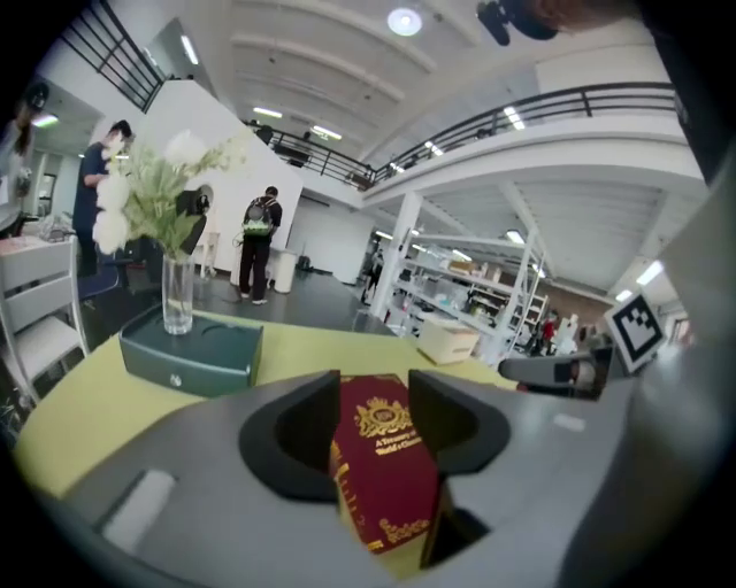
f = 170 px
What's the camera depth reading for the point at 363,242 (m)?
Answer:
6.4
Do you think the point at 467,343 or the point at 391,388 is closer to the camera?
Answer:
point at 391,388
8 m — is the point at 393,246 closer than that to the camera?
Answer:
Yes.
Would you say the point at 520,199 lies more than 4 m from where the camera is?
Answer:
No.
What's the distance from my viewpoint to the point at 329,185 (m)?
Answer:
4.3
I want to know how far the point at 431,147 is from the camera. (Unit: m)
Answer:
2.7
